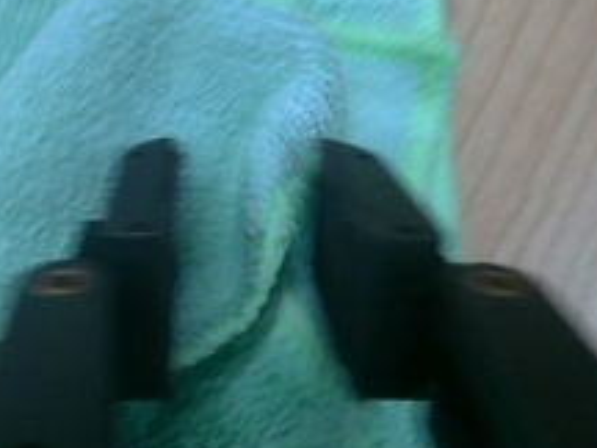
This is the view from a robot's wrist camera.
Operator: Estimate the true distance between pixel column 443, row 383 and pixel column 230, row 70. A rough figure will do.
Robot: Somewhere around 7 cm.
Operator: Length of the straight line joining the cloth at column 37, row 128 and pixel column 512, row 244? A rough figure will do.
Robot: The distance is about 10 cm.
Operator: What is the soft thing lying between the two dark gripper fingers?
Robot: A blue-green towel or cloth
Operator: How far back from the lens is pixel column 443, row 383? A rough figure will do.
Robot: Around 8 cm.
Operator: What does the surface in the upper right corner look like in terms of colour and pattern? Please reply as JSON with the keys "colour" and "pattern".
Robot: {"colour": "light brown", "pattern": "wood-grain streaks"}
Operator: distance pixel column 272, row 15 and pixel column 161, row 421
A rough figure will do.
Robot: 8 cm or so.
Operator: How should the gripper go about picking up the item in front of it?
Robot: Pinch the raised fold gently, then lift
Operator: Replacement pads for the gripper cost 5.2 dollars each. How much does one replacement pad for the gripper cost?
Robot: 5.2 dollars
